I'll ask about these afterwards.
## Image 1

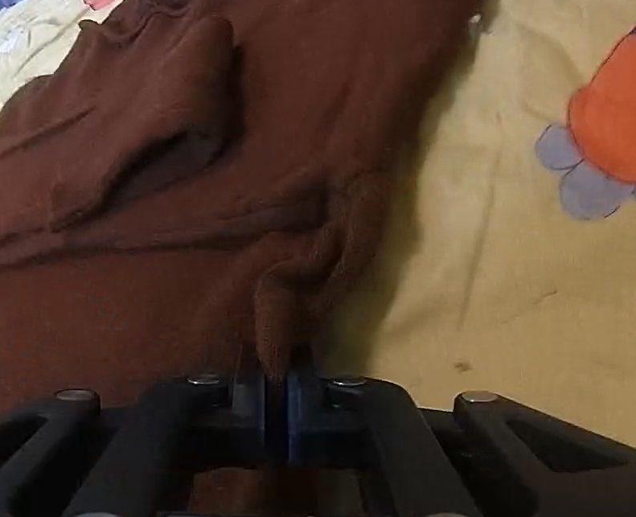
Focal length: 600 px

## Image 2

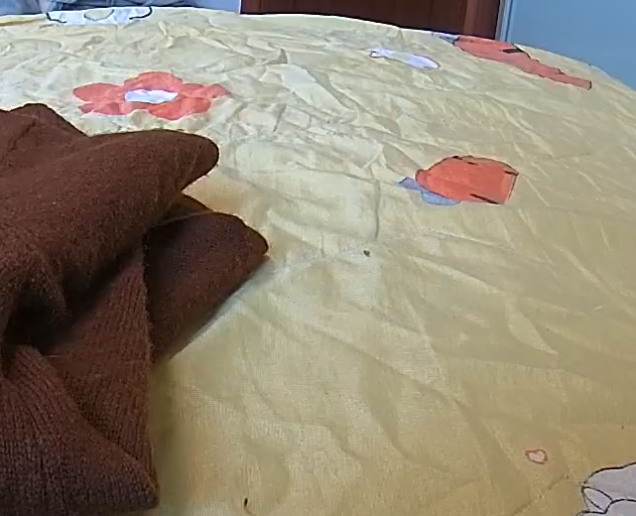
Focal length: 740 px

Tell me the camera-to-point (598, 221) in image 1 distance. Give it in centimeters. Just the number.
14.3
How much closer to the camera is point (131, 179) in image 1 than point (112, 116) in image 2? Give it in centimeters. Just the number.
16.4
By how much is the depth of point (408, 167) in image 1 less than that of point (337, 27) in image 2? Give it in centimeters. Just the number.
55.5
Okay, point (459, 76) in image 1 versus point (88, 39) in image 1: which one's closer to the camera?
point (459, 76) in image 1
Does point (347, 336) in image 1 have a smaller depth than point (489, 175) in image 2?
yes
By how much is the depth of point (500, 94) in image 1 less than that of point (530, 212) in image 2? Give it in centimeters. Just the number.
16.7
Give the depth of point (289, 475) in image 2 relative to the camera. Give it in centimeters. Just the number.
17.4
